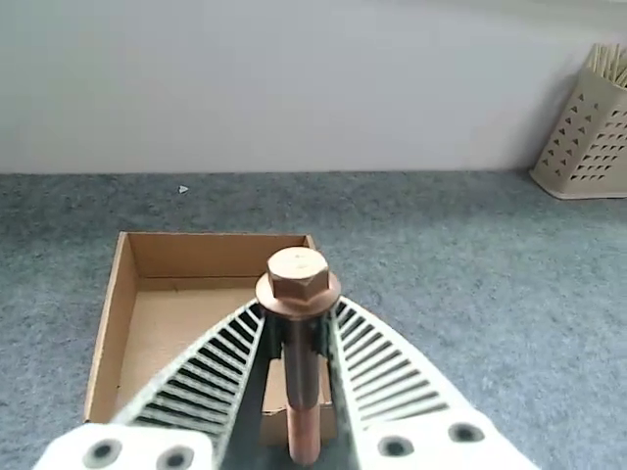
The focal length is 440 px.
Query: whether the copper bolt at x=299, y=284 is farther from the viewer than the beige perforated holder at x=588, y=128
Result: no
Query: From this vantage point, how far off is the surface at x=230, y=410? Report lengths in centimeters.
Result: 8.6 cm from the camera.
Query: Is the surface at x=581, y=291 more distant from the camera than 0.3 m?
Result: yes
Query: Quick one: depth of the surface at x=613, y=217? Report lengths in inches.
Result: It's about 24.1 in away.
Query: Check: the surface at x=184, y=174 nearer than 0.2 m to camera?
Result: no
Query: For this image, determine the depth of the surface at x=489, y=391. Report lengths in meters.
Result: It's 0.351 m away.
